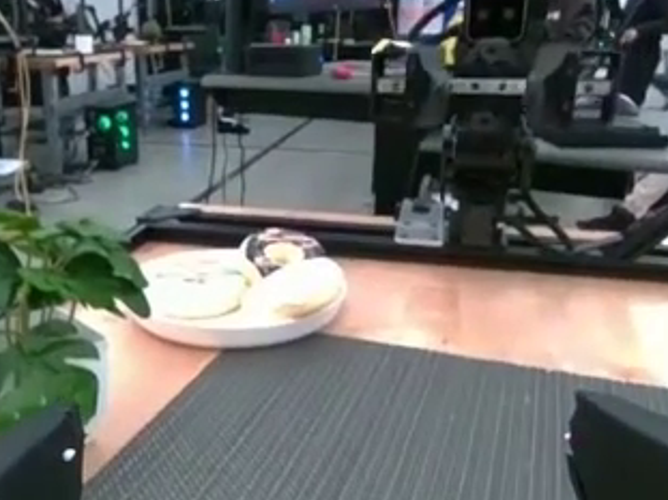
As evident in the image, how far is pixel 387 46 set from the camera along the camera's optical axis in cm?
58.2

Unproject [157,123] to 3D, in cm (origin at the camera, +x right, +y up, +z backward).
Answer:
(-145.6, 104.0, -567.5)

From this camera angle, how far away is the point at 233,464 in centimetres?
39.0

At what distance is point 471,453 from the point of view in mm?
416

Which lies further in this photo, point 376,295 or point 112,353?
point 376,295

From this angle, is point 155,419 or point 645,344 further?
point 645,344

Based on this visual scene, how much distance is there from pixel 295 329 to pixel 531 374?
0.178 m

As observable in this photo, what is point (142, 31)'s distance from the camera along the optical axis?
495.2 cm

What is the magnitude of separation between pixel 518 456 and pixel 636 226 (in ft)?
1.337

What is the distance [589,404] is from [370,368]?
0.418 metres

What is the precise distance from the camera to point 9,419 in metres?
0.306

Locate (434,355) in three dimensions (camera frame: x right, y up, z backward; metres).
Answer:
(0.076, -0.081, -0.543)

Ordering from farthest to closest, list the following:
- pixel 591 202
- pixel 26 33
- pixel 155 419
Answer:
pixel 26 33, pixel 591 202, pixel 155 419

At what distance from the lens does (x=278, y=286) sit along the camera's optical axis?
1.951ft

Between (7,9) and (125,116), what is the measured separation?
1.007 m

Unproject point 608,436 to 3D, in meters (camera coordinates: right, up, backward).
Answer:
(0.037, -0.026, -0.098)

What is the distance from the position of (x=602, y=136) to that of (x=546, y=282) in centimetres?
42.8

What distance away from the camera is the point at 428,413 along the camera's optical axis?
457 millimetres

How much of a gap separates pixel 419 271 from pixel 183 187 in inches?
145.07

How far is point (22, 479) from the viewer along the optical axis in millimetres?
78

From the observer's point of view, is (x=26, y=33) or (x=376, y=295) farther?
(x=26, y=33)

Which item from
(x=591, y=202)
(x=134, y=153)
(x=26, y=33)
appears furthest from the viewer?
(x=134, y=153)

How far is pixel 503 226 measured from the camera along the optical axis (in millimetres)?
761
